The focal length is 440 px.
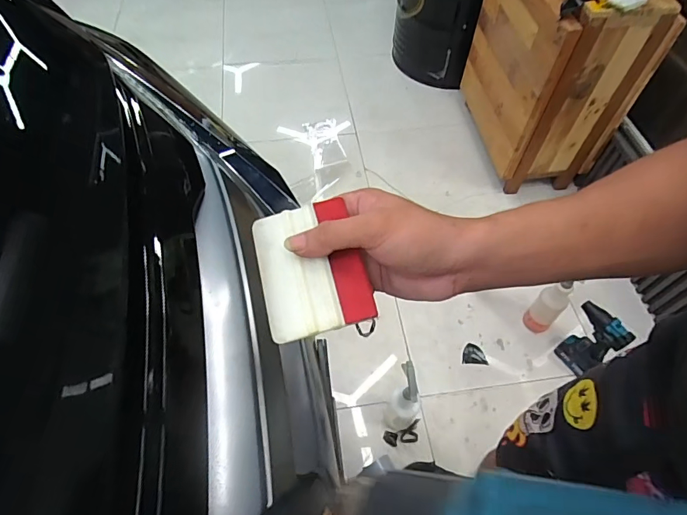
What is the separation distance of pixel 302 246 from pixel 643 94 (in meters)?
1.60

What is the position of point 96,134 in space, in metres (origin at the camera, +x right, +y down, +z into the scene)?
(-0.446, -0.223, 0.788)

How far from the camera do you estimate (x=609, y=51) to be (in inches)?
49.94

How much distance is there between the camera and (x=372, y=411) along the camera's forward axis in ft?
4.33

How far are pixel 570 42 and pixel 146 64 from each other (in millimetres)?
1155

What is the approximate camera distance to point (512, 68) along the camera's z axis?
1553 mm

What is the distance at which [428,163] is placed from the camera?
1881 mm

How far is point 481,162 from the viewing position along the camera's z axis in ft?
6.31

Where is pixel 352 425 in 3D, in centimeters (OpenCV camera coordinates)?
(2.7, 49.7, 128.9)

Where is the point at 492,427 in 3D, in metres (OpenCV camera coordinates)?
(0.426, 0.488, 1.250)

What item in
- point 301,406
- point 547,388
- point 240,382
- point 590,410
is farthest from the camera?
point 547,388

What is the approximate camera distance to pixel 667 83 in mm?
1402

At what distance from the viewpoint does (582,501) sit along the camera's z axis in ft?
0.58

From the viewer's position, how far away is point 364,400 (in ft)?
4.42

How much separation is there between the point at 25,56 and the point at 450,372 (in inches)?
51.14

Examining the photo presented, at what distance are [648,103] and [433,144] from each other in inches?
31.13

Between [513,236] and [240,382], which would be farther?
[240,382]

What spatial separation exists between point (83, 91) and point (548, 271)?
74.3 centimetres

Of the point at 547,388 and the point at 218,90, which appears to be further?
the point at 218,90

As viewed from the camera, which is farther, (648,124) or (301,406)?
(648,124)

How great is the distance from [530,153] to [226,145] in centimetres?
132.2

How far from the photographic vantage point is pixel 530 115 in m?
1.47

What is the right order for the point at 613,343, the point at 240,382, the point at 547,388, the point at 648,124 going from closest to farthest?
the point at 240,382 → the point at 613,343 → the point at 547,388 → the point at 648,124
